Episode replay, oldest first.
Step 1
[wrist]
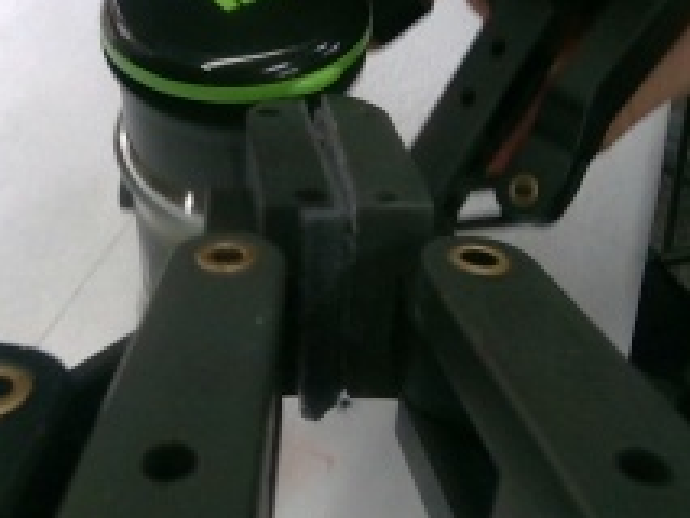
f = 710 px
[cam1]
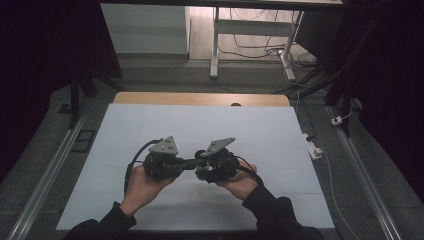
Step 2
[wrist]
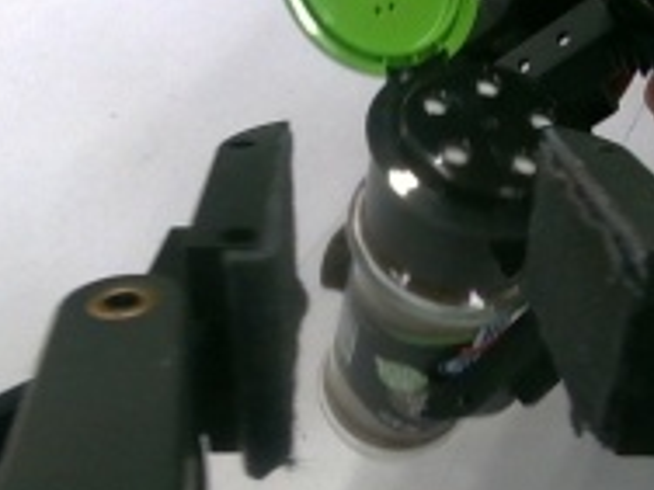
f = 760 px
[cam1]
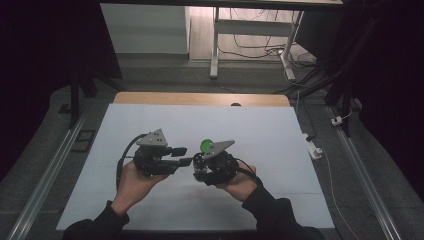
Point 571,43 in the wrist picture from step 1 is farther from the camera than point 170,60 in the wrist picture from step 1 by 37mm.
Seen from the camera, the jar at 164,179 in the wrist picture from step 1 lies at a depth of 120mm.
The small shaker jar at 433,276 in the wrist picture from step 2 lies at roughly 138mm from the camera.
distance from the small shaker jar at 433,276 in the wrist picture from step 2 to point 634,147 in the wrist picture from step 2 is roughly 287mm
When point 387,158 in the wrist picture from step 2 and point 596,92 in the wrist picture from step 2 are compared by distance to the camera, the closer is point 387,158 in the wrist picture from step 2.
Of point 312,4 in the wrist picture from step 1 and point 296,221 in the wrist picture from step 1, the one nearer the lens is point 296,221 in the wrist picture from step 1.
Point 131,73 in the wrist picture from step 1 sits 102mm from the camera.
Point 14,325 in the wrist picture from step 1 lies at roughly 239mm from the camera.
